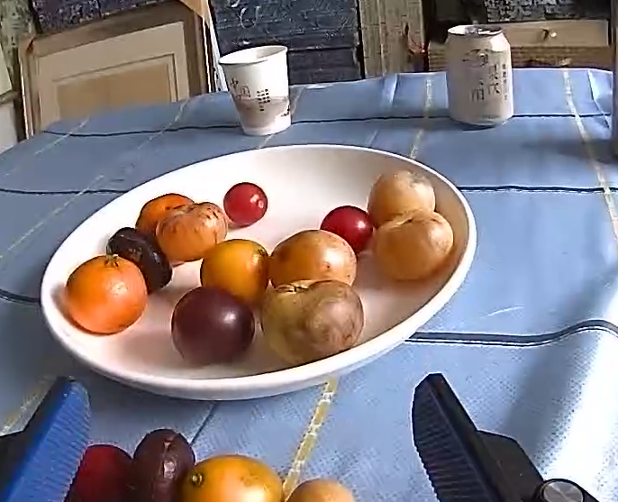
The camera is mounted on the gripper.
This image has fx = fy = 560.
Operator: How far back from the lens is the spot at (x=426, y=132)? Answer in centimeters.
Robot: 51.3 cm
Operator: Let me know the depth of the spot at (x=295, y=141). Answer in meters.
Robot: 0.545 m
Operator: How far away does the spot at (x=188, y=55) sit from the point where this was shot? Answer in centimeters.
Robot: 135.6 cm
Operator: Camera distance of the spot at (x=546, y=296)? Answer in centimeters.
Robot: 28.8 cm
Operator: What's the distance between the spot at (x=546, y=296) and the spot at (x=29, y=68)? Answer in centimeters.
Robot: 163.4 cm
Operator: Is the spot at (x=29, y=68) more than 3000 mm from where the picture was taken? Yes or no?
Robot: no
